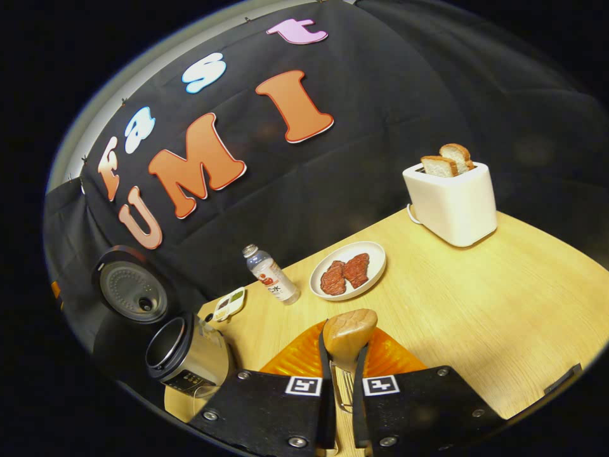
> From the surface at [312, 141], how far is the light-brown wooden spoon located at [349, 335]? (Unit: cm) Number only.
63.2
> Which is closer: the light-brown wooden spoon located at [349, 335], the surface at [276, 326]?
light-brown wooden spoon located at [349, 335]
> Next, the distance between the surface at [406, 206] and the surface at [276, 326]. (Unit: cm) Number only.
61.3
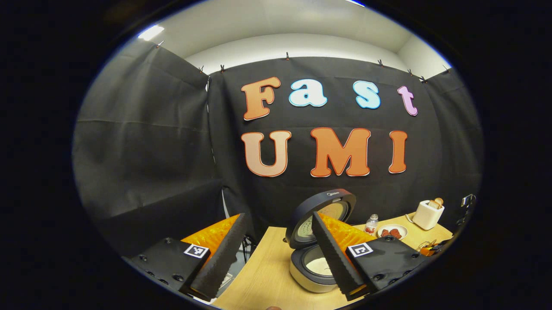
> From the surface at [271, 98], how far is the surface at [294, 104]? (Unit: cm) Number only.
15.1
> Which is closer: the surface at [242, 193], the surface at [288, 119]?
surface at [288, 119]
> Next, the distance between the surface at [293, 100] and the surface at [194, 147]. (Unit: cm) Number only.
67.3
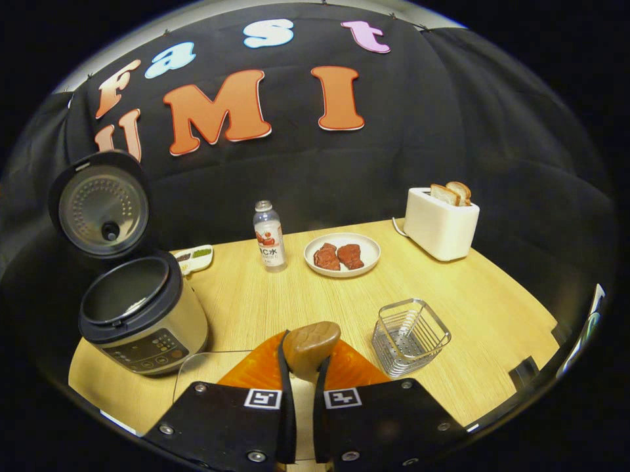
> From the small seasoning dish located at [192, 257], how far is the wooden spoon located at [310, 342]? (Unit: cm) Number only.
67.8
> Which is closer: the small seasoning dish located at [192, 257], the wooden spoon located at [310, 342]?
wooden spoon
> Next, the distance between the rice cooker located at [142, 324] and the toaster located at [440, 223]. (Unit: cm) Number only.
61.6
